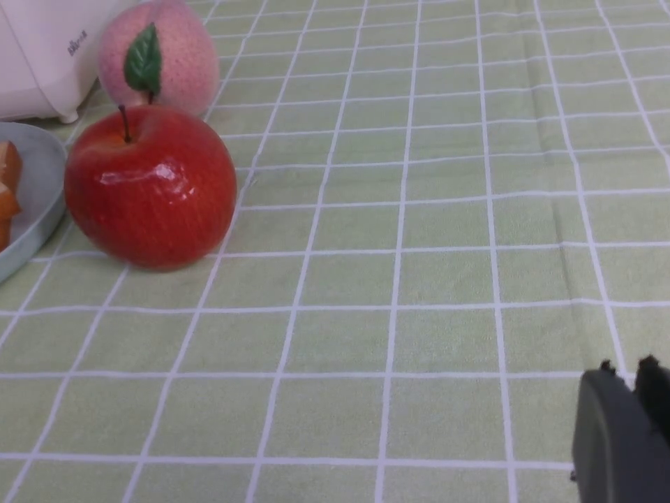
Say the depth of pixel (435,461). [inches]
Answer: Close to 9.2 inches.
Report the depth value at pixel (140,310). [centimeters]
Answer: About 32.1 centimeters from the camera.
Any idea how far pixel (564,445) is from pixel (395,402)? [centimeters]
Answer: Somewhere around 6.7 centimeters.
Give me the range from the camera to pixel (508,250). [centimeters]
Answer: 30.9 centimeters.
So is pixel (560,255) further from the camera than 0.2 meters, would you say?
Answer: Yes.
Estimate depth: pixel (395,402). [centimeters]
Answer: I'd estimate 25.6 centimeters.
